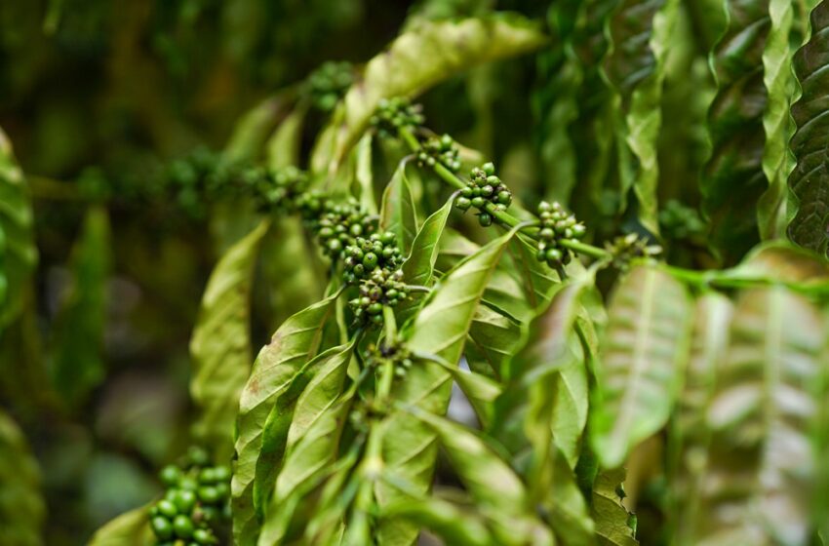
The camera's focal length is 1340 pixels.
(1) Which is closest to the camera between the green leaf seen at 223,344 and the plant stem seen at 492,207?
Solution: plant stem
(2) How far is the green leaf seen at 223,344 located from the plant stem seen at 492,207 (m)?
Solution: 0.249
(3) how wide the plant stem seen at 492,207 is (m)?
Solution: 0.004
